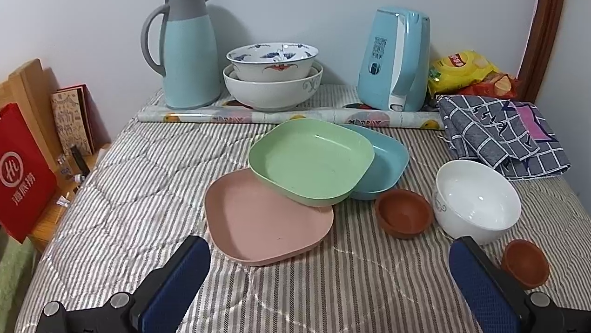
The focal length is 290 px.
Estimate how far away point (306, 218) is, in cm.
33.2
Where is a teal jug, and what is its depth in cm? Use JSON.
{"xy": [189, 56], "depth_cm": 47.5}
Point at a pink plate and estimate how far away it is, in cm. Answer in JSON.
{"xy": [256, 225], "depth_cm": 32.7}
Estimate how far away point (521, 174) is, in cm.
44.0
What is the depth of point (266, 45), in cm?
59.0
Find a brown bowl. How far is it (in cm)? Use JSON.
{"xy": [403, 212], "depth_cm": 35.2}
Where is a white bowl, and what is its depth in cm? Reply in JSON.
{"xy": [261, 63], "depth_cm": 45.3}
